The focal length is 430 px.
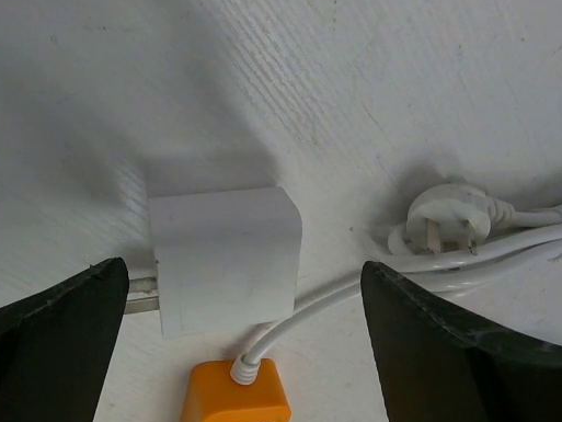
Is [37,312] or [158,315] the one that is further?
[158,315]

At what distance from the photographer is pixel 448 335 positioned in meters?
0.08

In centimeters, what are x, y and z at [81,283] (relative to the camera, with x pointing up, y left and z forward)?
(-2.0, 5.5, 11.4)

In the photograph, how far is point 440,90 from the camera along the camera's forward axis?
0.19 meters

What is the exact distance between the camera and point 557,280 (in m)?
0.29

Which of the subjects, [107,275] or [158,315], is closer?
[107,275]

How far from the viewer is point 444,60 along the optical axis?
0.18 metres

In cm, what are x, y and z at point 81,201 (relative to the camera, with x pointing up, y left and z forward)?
(0.4, 7.7, 16.2)

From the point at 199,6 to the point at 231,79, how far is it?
27 mm

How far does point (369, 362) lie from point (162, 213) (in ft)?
0.59

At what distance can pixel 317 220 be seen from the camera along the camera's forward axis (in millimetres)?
203

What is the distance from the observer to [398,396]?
11.2 centimetres

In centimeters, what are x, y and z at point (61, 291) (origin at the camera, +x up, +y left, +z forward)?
(-2.1, 5.7, 10.8)

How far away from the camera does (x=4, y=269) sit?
6.52 inches

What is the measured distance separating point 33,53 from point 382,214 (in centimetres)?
16.1

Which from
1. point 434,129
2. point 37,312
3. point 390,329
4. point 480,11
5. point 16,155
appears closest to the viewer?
point 37,312

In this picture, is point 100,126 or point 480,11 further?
point 480,11

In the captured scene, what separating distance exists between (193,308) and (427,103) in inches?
5.19

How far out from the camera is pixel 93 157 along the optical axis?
0.16 meters

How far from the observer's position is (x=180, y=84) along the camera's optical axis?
15.3 cm

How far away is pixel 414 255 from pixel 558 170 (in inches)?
4.28

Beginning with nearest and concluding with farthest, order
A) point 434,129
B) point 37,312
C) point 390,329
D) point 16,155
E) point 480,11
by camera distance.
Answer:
point 37,312 < point 390,329 < point 16,155 < point 480,11 < point 434,129

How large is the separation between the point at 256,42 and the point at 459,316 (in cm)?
11.3
